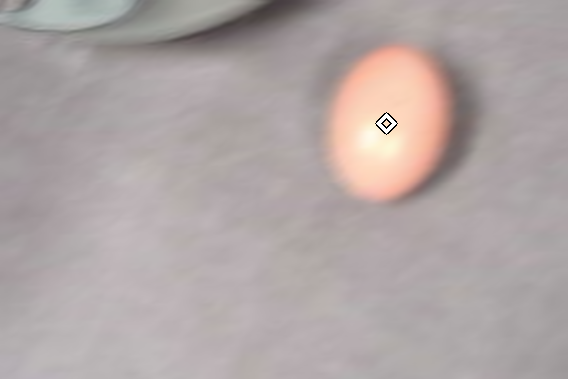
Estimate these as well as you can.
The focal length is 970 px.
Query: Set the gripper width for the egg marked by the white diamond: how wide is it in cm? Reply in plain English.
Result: Edge to edge, the egg marked by the white diamond spans 4.3 centimeters.
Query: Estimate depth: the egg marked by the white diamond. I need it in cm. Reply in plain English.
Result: The distance from the camera to the egg marked by the white diamond comes out to 34.7 centimeters.
